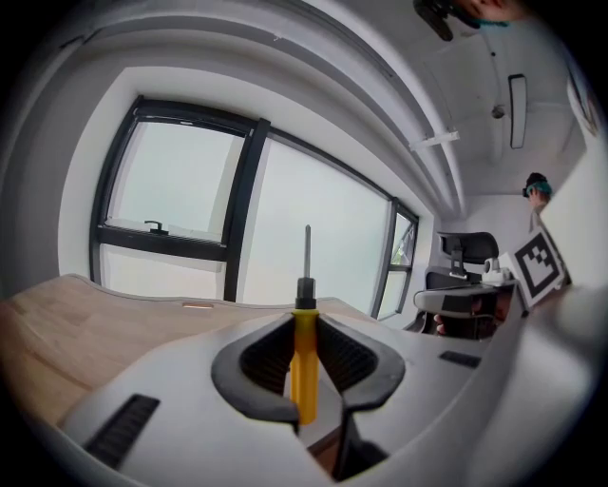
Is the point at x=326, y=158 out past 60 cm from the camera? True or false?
true
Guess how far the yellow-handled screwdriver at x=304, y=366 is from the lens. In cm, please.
8.9 cm
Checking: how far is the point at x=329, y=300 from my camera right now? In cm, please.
74.8 cm
